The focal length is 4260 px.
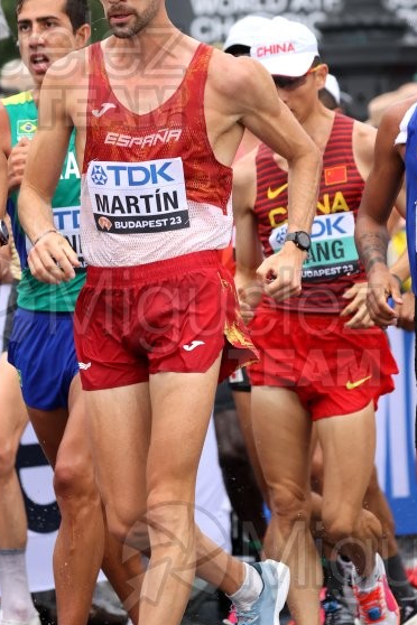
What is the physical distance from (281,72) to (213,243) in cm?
301

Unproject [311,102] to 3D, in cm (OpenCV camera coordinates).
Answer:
(41, -84, 1712)

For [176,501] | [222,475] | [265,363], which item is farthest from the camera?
[222,475]

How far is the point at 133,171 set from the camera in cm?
1367

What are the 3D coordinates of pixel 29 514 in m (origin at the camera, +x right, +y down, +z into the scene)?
(-0.83, 0.94, 19.69)

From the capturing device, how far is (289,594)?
52.7ft

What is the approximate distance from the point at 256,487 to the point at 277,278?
6.25 metres

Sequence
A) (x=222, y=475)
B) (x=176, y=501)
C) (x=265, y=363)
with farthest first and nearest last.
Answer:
(x=222, y=475)
(x=265, y=363)
(x=176, y=501)

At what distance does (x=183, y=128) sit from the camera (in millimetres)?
13658

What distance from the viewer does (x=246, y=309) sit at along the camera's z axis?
17128mm

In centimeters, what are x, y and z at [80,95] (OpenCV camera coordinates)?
(-42, -71, 1390)

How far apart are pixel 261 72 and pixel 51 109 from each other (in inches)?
28.0

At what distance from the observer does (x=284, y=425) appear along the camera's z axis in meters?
16.4

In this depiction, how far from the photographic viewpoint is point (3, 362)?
18.1m

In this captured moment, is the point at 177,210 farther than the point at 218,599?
No

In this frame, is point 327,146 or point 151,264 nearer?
point 151,264

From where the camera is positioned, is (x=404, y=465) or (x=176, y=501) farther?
(x=404, y=465)

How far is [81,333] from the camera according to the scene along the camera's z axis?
46.1 feet

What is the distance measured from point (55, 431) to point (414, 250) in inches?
80.6

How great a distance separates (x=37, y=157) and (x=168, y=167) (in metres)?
0.63

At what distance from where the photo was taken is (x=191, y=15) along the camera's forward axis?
57.0 meters

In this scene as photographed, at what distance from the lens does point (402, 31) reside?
117 ft

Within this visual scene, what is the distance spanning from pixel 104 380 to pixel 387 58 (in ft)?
69.6
